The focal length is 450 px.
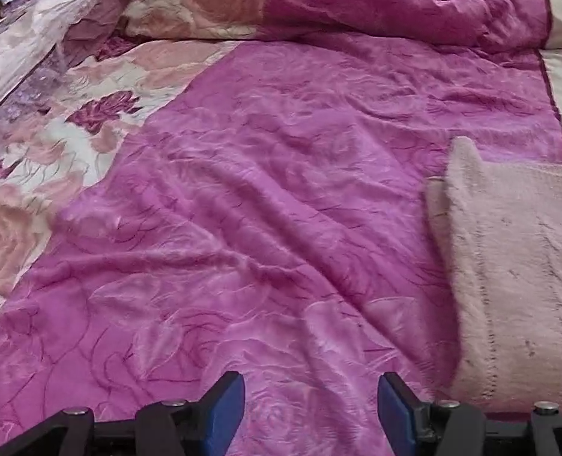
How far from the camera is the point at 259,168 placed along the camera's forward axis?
366 mm

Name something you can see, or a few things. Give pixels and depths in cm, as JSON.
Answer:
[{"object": "magenta rose-patterned quilt", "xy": [250, 213], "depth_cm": 31.1}]

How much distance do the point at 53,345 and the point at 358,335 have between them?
176 mm

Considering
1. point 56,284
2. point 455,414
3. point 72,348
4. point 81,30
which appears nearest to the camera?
point 455,414

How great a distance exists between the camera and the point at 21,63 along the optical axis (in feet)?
1.58

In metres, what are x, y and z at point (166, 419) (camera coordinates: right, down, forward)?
(-0.026, 0.041, 0.089)

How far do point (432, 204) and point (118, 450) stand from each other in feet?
0.87

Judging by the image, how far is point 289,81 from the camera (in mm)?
483

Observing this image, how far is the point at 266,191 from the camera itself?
31.5 cm

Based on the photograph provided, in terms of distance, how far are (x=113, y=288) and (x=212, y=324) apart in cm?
7.4

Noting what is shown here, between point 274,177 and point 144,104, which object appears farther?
point 144,104

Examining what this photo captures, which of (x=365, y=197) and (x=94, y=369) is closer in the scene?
(x=94, y=369)

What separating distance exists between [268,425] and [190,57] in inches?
19.31

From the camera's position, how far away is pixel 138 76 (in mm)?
519

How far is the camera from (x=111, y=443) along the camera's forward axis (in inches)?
3.38

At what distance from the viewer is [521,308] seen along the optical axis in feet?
0.68

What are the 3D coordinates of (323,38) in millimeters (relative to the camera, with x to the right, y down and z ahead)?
(53, -252, 555)

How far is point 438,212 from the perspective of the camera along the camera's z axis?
28.9 centimetres
